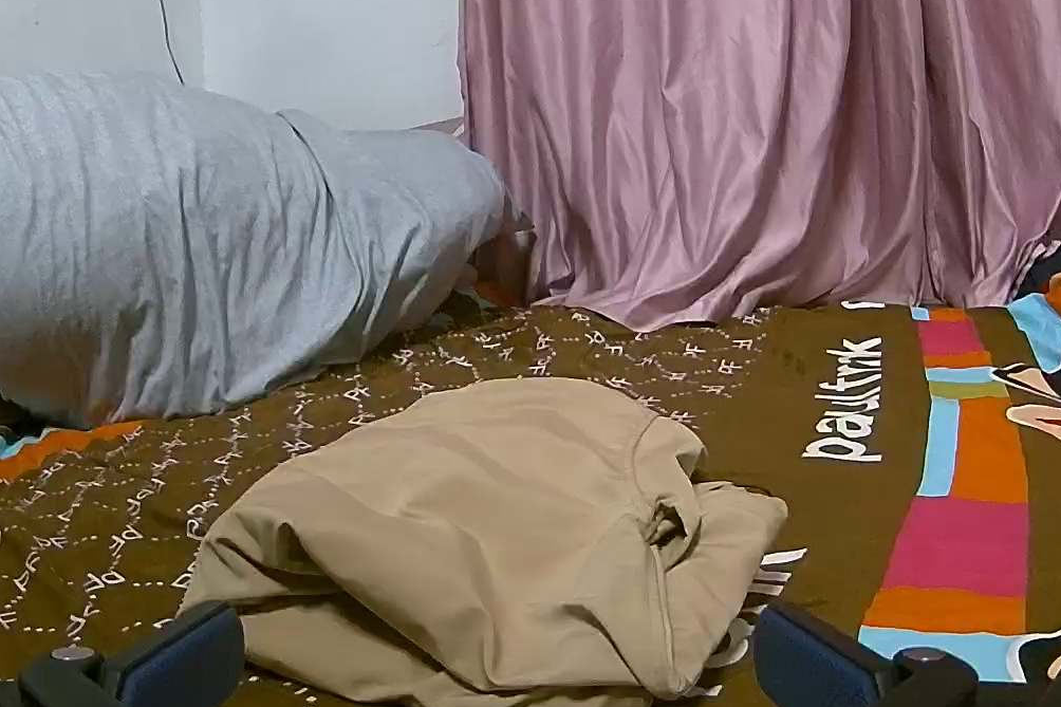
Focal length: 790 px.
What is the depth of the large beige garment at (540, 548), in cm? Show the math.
Physical span ≈ 26.0 cm
Edge pixels: (208, 533), (760, 558)
Span in pixels = sqrt((760 - 208)^2 + (558 - 533)^2) = 553 px
Depth = focal length * physical span / span in pixels = 790 * 26.0 / 553 = 37.1 cm
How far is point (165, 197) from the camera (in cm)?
88.6
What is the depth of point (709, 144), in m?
1.15
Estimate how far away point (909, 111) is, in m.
1.12
